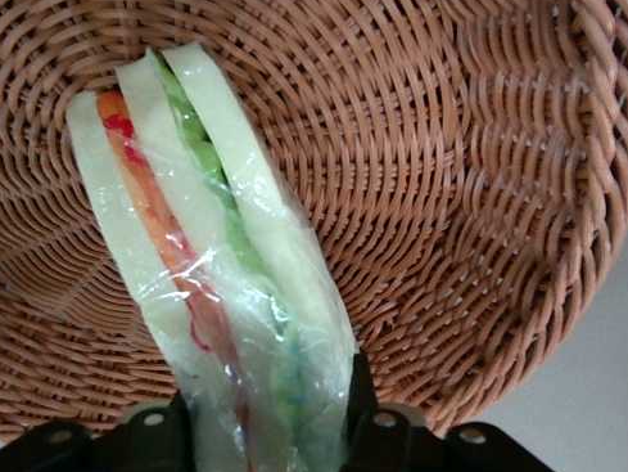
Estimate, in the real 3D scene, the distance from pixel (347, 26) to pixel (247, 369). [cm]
approx. 10.5 cm

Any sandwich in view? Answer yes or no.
yes

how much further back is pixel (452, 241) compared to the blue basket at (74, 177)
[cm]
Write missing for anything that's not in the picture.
missing

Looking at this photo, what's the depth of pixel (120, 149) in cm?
approx. 14.8 cm

